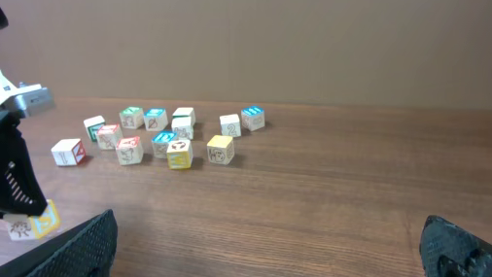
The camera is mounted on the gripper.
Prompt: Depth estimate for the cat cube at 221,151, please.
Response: Around 44.8 centimeters

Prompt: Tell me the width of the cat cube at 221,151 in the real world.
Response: Around 3.7 centimeters

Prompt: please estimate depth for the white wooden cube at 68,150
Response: Around 46.1 centimeters

